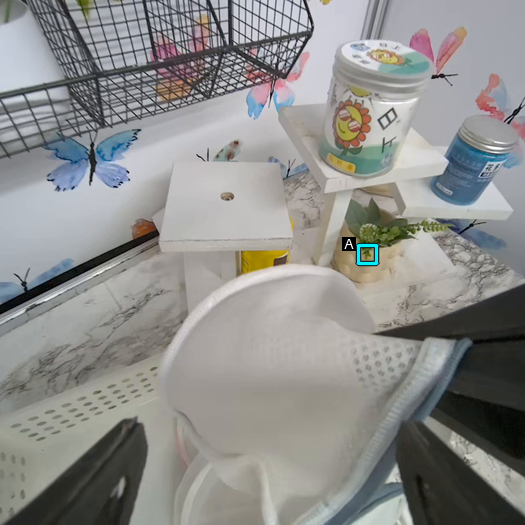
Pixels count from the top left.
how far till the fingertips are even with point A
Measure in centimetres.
33.1 centimeters

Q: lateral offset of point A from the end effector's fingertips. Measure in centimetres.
right: 14.4 centimeters

